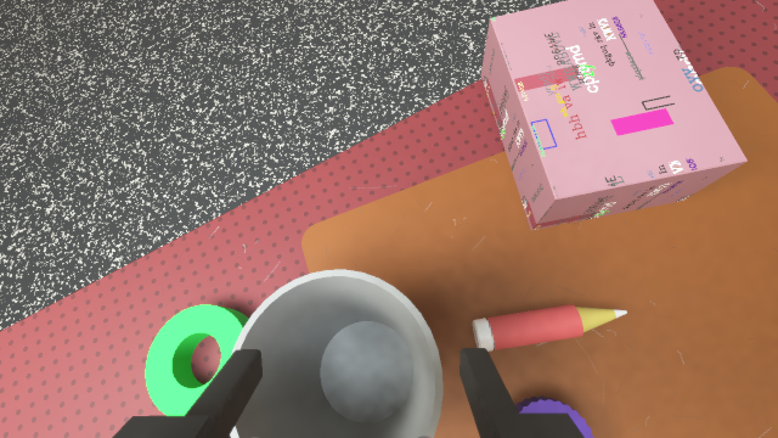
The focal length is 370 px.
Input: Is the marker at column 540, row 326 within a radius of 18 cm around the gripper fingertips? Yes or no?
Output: yes
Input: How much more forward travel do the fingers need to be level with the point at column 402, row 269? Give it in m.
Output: 0.113 m
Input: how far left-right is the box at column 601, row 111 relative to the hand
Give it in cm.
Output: right by 12.9 cm
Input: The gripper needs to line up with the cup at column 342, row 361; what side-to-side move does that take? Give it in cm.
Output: left by 1.9 cm
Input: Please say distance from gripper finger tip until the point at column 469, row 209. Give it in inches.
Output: 5.9 in
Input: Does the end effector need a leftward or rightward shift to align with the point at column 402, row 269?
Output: right
